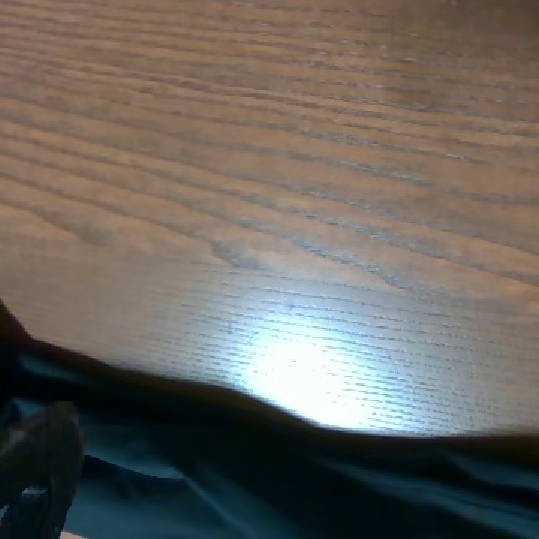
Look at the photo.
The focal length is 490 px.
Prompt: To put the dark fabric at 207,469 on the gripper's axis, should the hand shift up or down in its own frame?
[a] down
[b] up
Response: a

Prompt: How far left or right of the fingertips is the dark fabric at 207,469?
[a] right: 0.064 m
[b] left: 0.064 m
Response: b

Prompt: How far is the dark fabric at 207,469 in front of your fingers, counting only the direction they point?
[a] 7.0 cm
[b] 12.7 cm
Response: b

